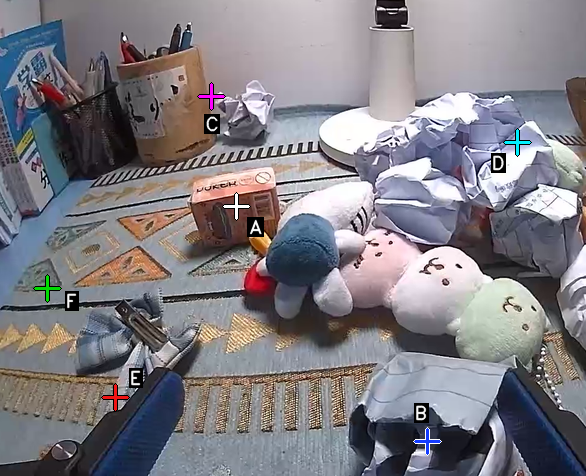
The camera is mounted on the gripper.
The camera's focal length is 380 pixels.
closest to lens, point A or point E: point E
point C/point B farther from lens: point C
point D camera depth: 18.9 centimeters
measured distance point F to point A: 17.3 centimeters
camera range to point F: 25.2 centimeters
